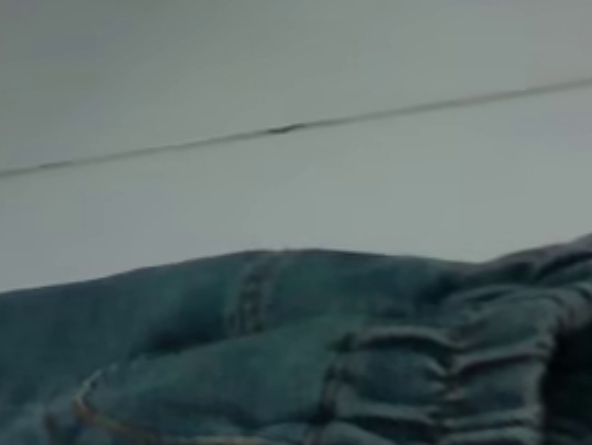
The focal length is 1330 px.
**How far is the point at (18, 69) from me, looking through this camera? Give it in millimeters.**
678 mm

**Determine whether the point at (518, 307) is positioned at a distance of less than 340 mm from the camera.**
Yep

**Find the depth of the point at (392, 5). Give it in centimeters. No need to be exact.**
58 cm

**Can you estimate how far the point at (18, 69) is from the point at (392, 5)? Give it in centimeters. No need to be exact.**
21 cm

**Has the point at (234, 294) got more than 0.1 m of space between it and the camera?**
Yep

